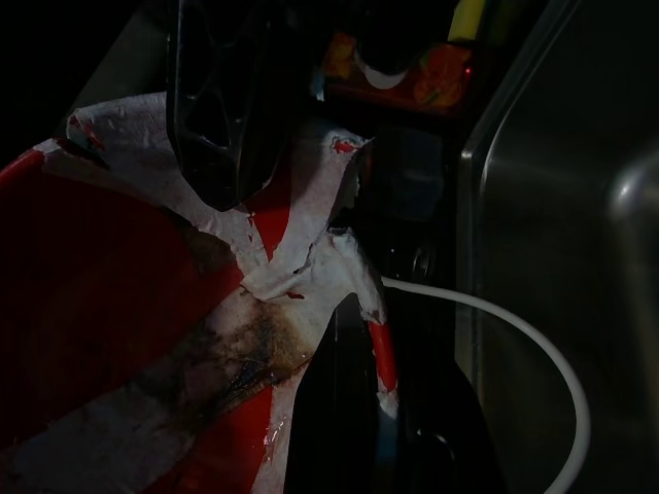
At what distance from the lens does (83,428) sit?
0.403ft

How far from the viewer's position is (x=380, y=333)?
75 mm

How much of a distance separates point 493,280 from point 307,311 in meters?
0.372

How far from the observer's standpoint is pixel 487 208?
49.4 centimetres

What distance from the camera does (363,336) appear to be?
0.076m

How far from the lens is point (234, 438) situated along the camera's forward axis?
13.1 cm

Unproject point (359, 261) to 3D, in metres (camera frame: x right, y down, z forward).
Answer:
(0.005, 0.003, 0.082)

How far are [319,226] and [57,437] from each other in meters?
0.097

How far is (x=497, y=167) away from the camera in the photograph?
19.82 inches

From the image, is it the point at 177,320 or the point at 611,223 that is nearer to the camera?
the point at 177,320

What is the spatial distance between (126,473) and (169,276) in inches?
2.37

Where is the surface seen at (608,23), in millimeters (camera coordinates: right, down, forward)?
(245, -198, 368)

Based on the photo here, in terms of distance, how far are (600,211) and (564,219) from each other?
41 millimetres

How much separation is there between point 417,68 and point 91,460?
524mm

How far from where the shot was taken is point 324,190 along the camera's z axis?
107 mm

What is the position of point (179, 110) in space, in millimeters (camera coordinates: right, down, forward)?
(-31, -27, 83)

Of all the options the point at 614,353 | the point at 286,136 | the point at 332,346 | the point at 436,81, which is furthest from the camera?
the point at 436,81

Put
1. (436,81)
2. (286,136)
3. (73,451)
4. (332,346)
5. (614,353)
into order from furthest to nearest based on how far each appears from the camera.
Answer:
(436,81)
(614,353)
(73,451)
(286,136)
(332,346)

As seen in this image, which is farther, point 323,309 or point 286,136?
point 323,309

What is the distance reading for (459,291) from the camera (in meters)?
0.460

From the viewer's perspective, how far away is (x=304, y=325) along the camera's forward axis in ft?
0.418

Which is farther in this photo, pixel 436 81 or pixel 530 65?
pixel 436 81

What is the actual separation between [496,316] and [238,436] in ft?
1.194
